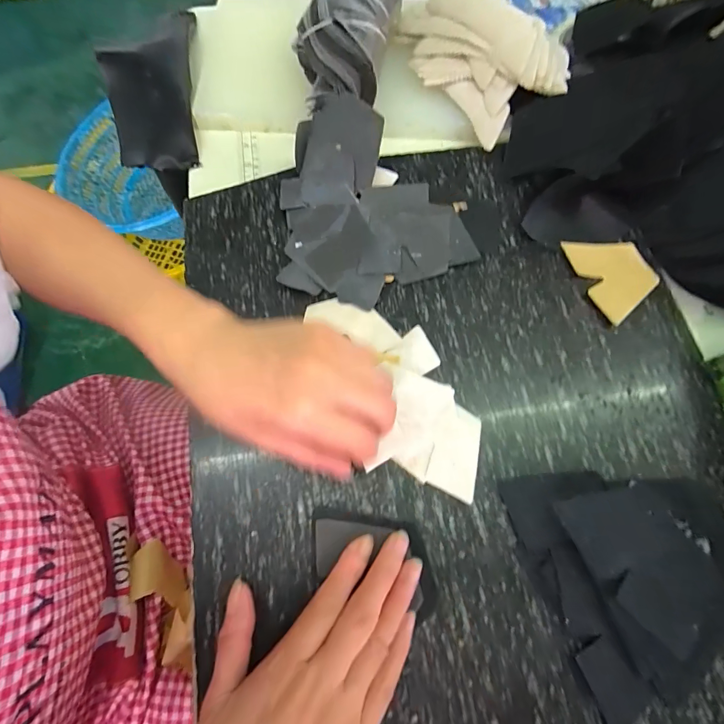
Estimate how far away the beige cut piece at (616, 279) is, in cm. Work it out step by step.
Endpoints: (562, 242), (624, 321)
Physical size ≈ 8.4 cm
Size in pixels = sqrt((624 - 562)^2 + (321 - 242)^2) = 100 px
Focal length ≈ 370 px
Distance = focal length * physical size / size in pixels = 370 * 8.4 / 100 = 31.1 cm
